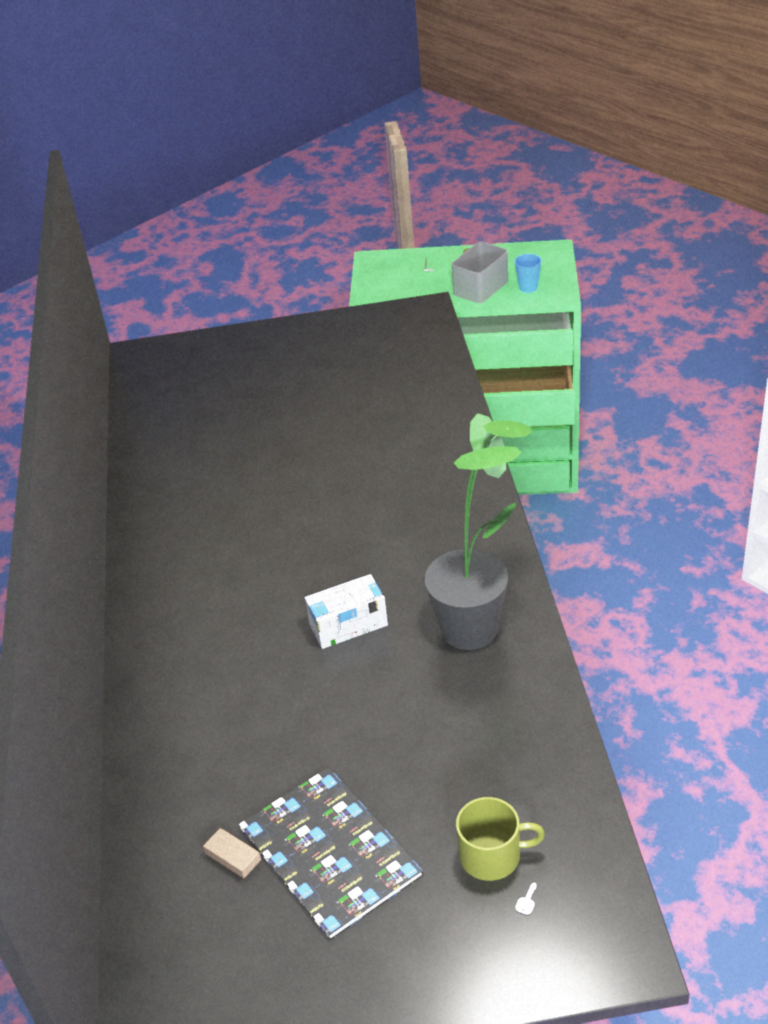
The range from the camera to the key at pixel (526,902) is 1.92 m.
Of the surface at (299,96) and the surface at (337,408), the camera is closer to the surface at (337,408).
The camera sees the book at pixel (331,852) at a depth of 2.00 m.
